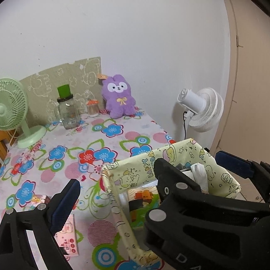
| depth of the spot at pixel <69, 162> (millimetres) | 335 |
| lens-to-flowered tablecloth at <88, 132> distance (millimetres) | 465 |
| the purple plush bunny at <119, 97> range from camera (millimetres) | 533 |
